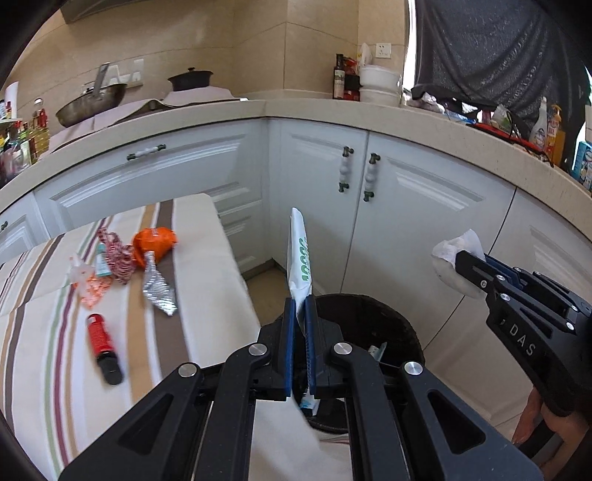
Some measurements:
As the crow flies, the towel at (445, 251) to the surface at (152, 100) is seven hundred forty-eight millimetres.
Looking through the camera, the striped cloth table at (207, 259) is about two hundred forty-nine millimetres away.
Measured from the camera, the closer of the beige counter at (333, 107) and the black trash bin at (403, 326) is the black trash bin.
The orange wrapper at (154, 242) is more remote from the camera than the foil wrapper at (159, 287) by thirty-one millimetres.
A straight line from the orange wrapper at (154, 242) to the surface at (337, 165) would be four hundred seventy-seven millimetres long.
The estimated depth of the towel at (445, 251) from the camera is one hundred fifty-one millimetres.
